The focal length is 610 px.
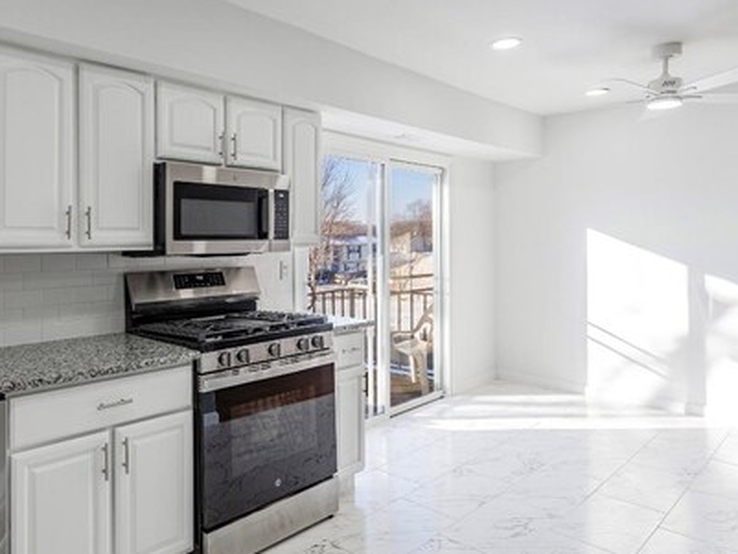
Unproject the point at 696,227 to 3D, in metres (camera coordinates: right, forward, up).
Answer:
(2.57, 5.28, 0.39)

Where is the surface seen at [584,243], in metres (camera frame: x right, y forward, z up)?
(1.92, 5.90, 0.30)

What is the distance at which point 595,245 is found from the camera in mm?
5836

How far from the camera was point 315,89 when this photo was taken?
135 inches

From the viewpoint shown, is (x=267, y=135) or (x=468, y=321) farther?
(x=468, y=321)

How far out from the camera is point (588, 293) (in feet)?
19.4

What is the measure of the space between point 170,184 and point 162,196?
0.06m

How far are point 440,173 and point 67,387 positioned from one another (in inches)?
166

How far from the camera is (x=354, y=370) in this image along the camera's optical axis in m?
3.55

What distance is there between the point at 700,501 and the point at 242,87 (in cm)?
332

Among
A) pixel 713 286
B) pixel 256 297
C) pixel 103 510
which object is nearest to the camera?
pixel 103 510

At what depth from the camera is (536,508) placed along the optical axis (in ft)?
11.2

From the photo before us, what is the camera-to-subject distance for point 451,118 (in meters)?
4.69

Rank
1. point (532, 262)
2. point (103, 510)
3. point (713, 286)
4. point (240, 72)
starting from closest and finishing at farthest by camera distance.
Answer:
point (103, 510)
point (240, 72)
point (713, 286)
point (532, 262)

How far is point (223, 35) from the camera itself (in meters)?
2.92

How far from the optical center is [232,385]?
267cm

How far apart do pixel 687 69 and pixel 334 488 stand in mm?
3733

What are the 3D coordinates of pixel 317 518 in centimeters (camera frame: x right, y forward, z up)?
(-27, 312, -123)

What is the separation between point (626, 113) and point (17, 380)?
5.25 metres

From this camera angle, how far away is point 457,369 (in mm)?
5918

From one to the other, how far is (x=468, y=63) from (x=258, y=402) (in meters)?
2.67

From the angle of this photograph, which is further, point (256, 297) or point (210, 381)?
point (256, 297)

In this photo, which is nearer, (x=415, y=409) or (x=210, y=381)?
(x=210, y=381)
